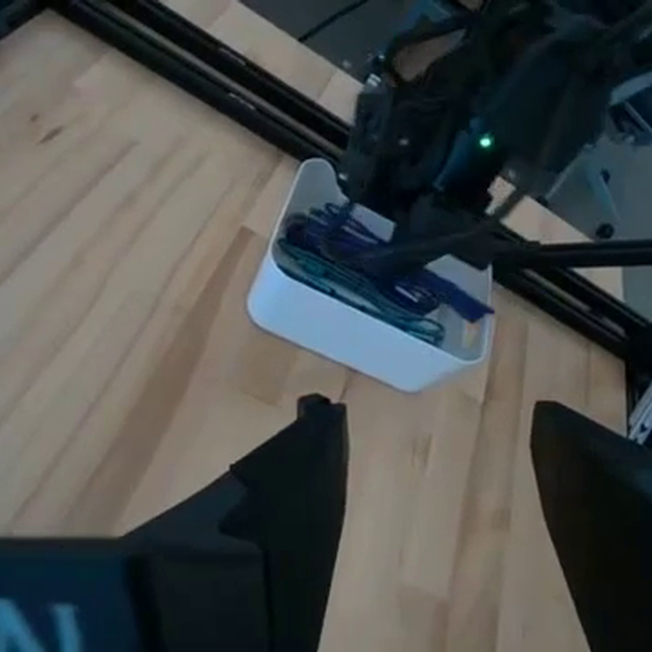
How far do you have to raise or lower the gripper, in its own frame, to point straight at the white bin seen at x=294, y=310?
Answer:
You'd move 8.3 centimetres down.
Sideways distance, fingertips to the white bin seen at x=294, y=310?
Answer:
From here, 9.1 centimetres left.
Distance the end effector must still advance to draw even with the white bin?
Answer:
Still 33.4 centimetres.
